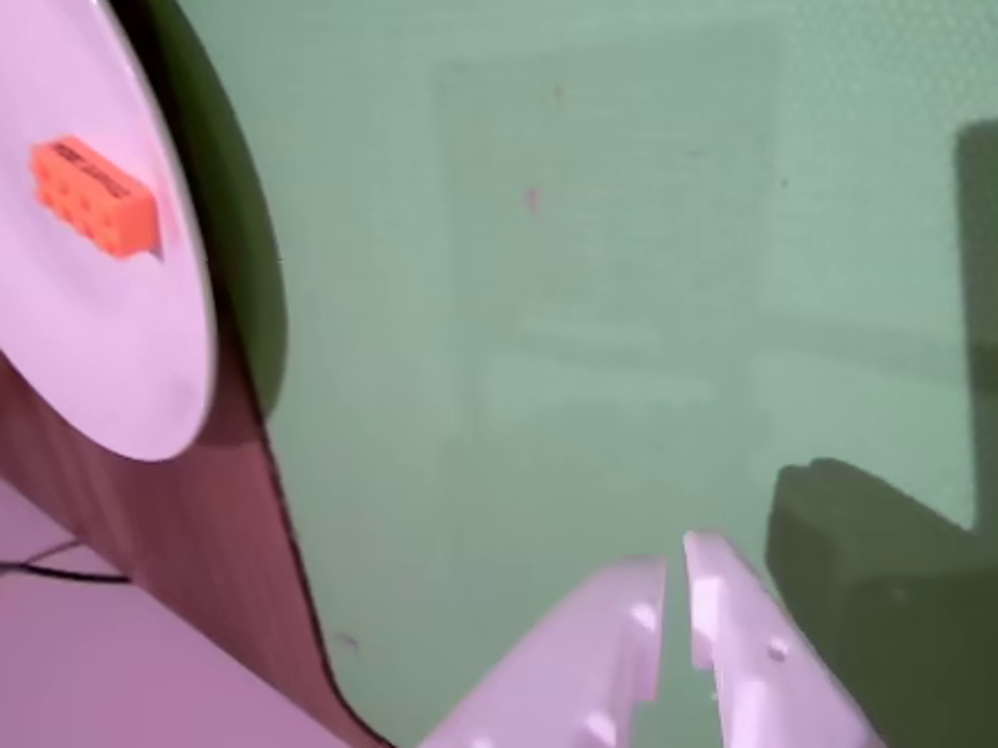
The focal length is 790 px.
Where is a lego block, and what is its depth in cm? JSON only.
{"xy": [94, 195], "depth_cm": 19.9}
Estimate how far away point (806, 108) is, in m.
0.103
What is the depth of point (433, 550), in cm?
20.4
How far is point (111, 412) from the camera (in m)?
0.256
